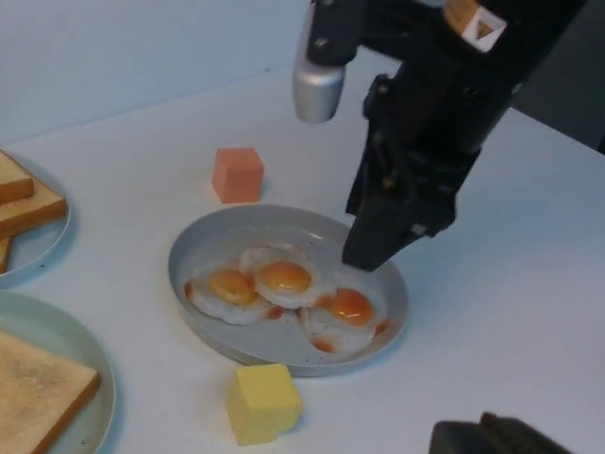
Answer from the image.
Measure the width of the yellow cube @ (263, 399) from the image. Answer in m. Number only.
0.046

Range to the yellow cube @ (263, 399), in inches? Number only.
16.8

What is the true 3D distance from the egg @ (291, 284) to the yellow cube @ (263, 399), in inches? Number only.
5.3

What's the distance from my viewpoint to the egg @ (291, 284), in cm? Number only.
53.7

